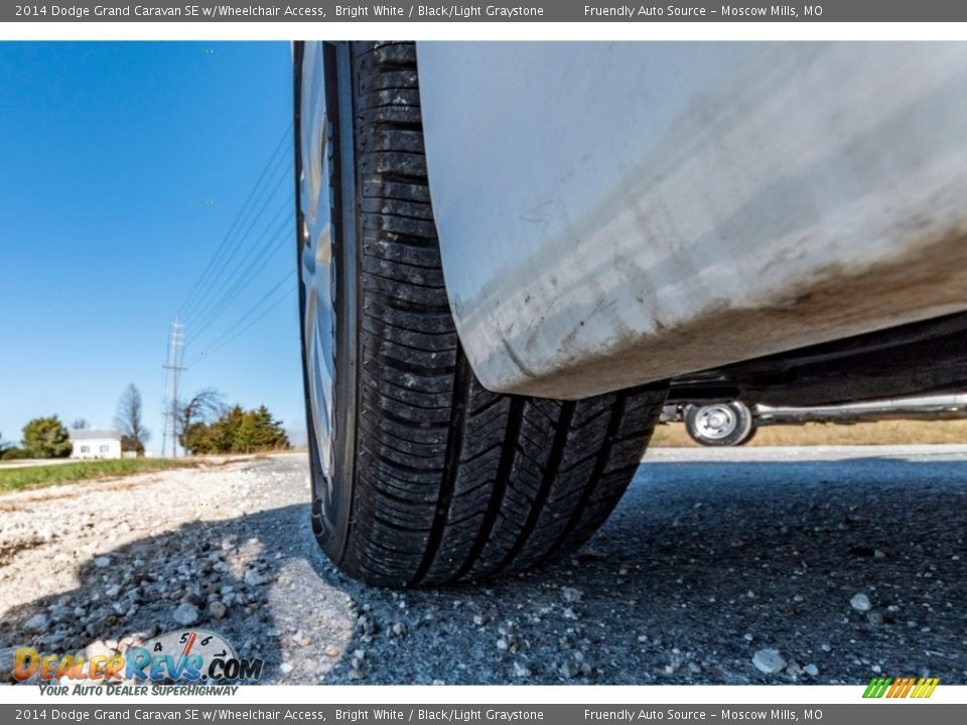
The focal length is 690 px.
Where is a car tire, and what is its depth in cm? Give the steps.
Pixel: (421, 385)
Edges: (328, 50), (498, 570)
Size in pixels = √((498 - 328)² + (570 - 50)²) = 547 px
Physical size ≈ 51.8 cm
Distance = focal length × physical size / size in pixels = 690 × 51.8 / 547 = 65.3 cm
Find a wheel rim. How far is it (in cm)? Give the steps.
Pixel: (320, 303)
Edges: (317, 131), (326, 502)
Size in pixels = √((326 - 317)² + (502 - 131)²) = 371 px
Physical size ≈ 44.5 cm
Distance = focal length × physical size / size in pixels = 690 × 44.5 / 371 = 82.8 cm
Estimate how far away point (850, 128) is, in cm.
28.9
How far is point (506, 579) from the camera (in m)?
0.826
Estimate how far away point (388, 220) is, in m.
0.588
